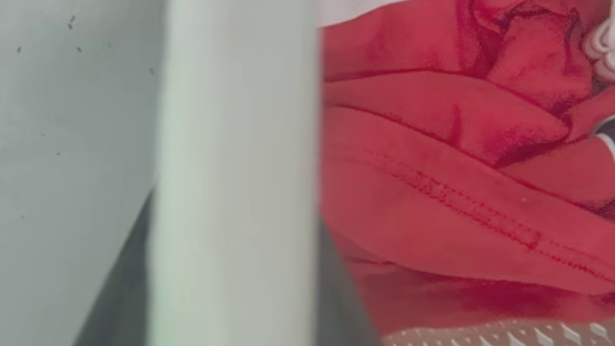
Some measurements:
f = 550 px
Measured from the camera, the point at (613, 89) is 8.4in away.
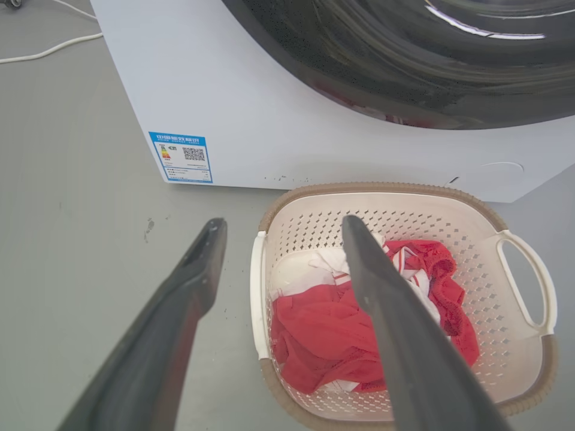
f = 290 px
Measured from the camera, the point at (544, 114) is 10.7in away.
